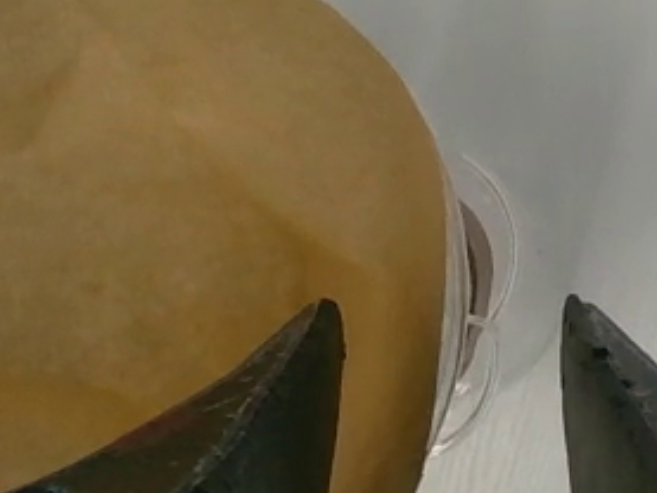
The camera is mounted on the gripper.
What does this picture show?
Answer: It shows a close view of a brown, papery-looking item with a clear piece at its edge, on a pale surface, with two dark gripper fingers nearby.
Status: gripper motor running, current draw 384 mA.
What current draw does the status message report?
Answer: 384 mA
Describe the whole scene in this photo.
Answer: A large brown, papery-looking item with a curved edge fills the left side of the view, with a clear, rounded plastic-looking piece showing beside it. Two dark gripper fingers reach in from the bottom, one over the brown item and one to its right. The surface behind them is pale grey or white.
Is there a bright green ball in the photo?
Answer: No, there is no bright green ball in view.
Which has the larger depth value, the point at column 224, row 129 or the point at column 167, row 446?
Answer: point at column 224, row 129
